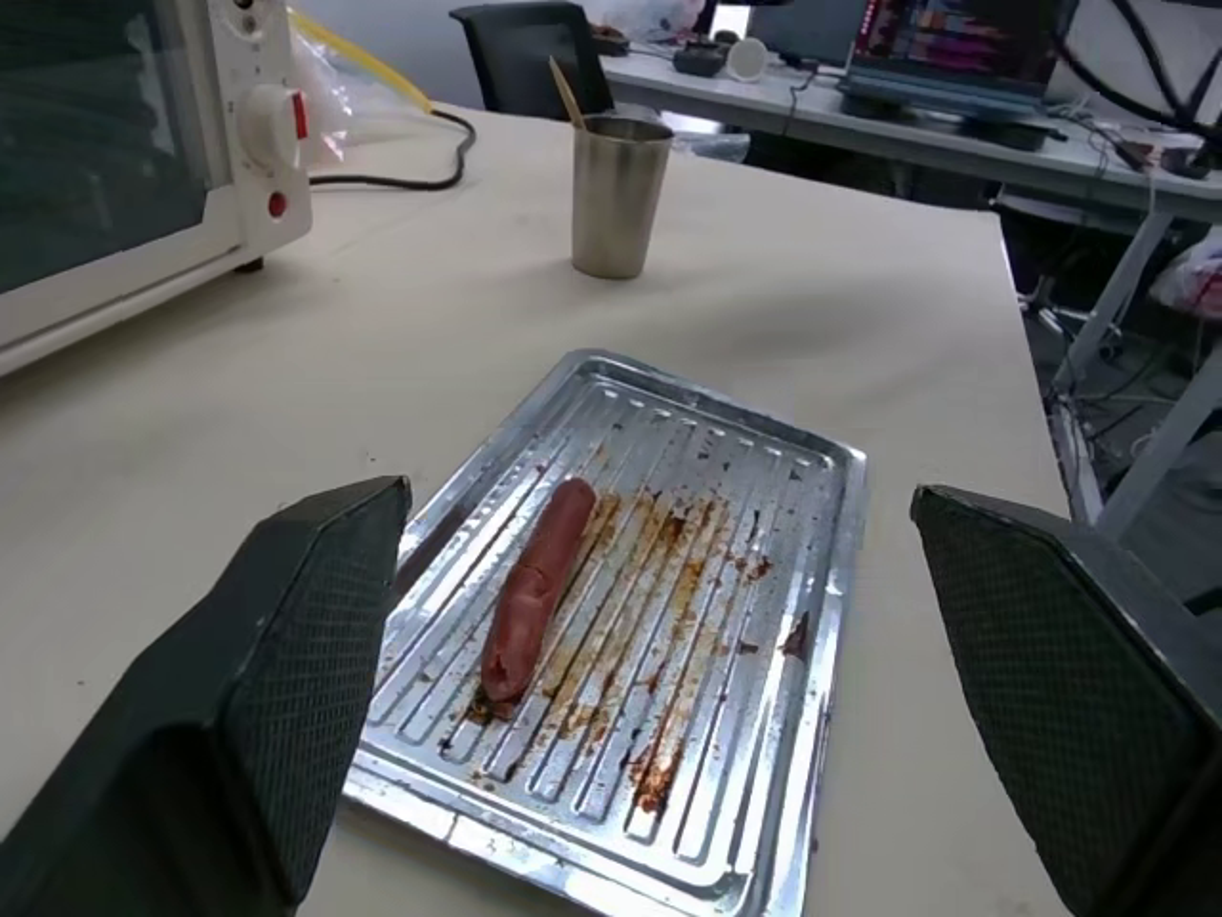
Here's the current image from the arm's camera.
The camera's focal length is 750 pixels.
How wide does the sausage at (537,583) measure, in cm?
1.8cm
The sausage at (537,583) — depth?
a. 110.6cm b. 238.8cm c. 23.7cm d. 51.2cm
c
